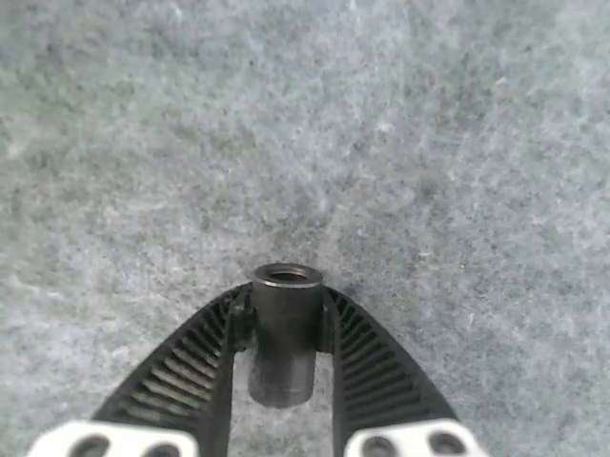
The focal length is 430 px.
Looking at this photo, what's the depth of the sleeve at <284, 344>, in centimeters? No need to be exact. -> Somewhere near 11 centimeters.
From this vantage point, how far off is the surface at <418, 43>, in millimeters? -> Somewhere near 122 millimeters.
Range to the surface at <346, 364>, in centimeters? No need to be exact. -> Approximately 10 centimeters.
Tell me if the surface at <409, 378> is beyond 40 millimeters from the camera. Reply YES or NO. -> YES.
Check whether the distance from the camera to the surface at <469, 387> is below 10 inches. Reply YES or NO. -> YES.
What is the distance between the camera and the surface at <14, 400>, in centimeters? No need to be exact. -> Roughly 13 centimeters.
